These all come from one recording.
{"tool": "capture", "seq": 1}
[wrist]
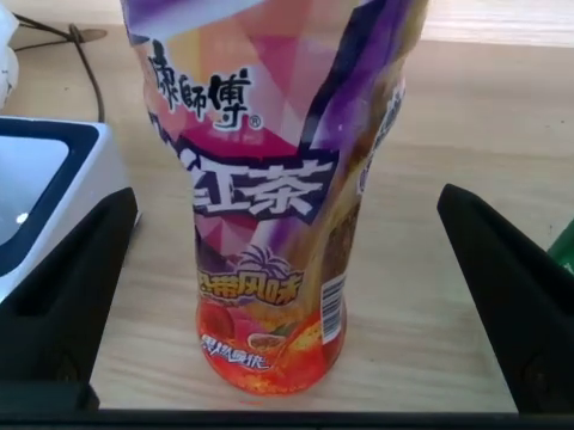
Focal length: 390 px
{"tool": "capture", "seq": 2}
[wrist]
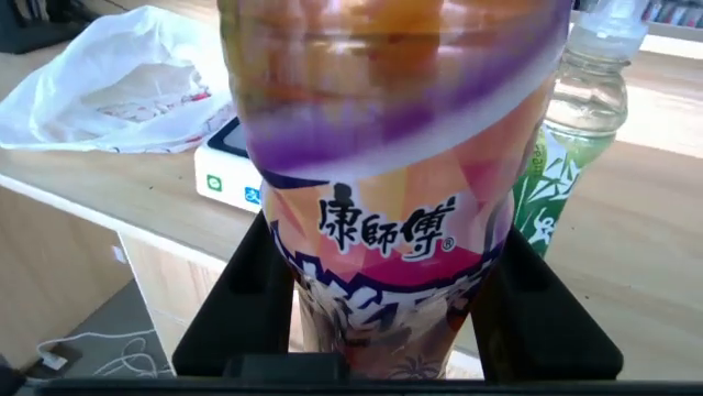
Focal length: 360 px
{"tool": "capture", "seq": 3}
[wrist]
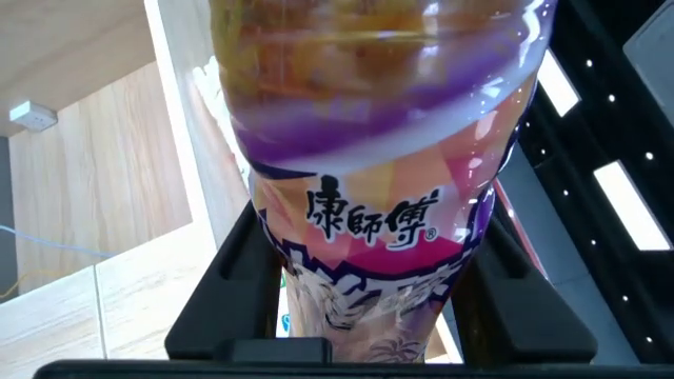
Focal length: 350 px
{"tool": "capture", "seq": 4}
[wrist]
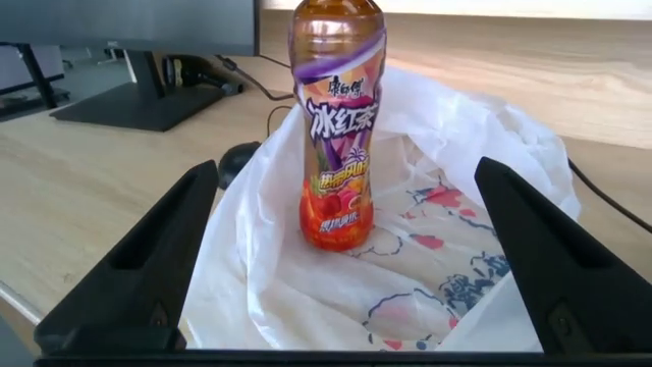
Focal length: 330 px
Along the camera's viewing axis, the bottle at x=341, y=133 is 0.221 metres out.
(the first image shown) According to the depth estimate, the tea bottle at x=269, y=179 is 0.081 metres from the camera.
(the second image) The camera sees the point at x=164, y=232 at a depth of 0.350 metres.
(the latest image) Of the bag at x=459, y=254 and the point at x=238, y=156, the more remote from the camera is the point at x=238, y=156.
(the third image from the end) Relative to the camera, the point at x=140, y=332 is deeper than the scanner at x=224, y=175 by 0.935 metres.
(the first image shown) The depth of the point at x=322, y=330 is 0.140 metres.
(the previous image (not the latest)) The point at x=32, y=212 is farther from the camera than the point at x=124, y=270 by 0.750 metres.
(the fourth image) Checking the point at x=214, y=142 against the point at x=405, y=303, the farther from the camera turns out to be the point at x=214, y=142.
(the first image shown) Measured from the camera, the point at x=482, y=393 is 0.175 metres away.
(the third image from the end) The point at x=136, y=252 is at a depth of 0.361 metres.
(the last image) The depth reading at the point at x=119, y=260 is 0.076 metres.
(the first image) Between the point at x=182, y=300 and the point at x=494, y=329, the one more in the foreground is the point at x=494, y=329.
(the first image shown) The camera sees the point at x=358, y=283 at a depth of 0.213 metres.
